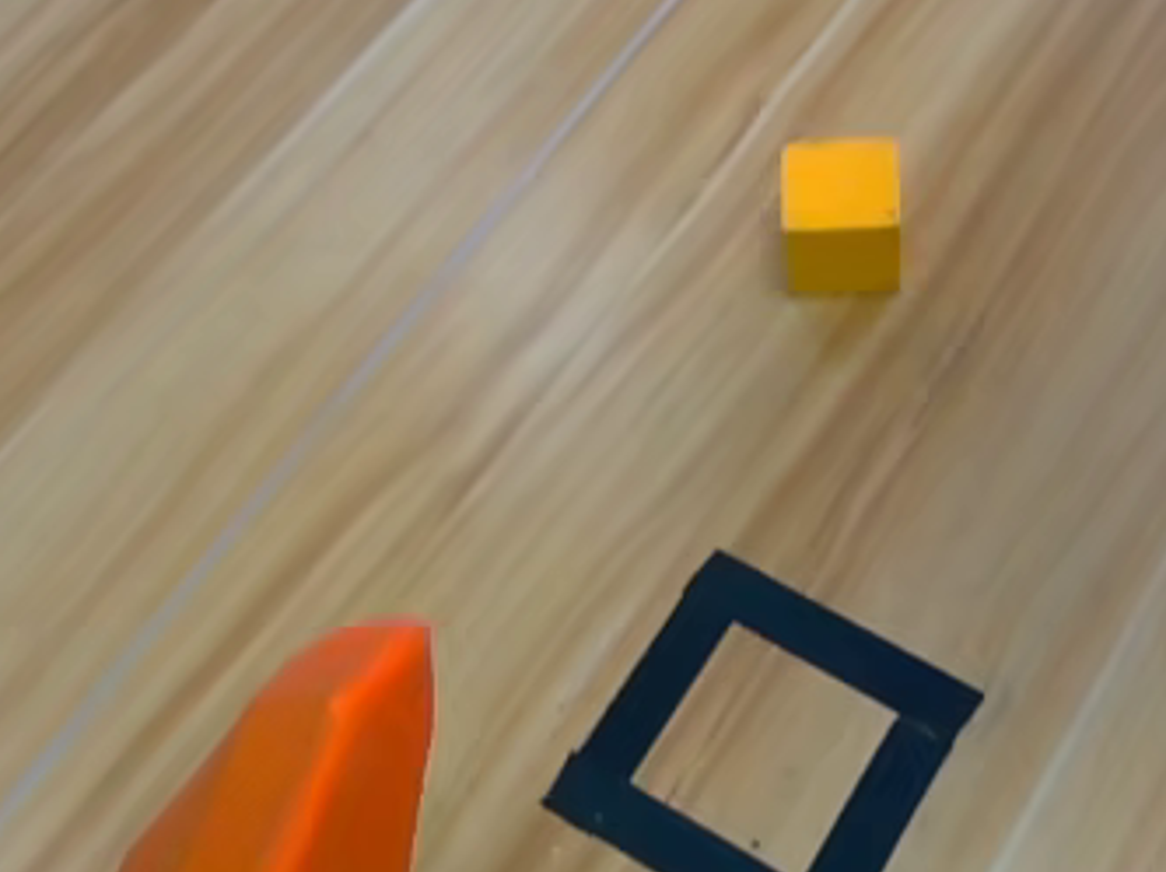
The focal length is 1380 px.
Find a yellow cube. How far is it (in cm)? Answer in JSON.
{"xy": [842, 218], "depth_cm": 46.9}
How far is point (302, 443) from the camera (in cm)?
49.8
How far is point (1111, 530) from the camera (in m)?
0.45
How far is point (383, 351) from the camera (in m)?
0.51
